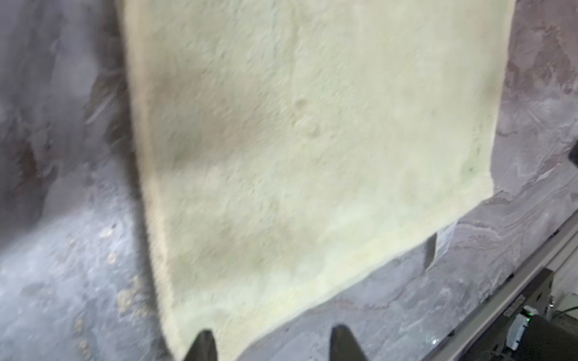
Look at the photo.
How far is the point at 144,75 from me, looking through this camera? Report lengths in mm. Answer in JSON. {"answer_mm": 115}
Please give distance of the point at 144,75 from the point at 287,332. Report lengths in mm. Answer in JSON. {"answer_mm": 141}
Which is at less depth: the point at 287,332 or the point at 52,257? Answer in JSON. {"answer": "point at 52,257"}
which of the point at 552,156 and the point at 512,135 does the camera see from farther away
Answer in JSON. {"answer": "point at 552,156"}
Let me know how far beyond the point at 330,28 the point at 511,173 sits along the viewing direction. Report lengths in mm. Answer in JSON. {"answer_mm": 201}
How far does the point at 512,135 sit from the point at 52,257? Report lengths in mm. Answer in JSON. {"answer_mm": 341}
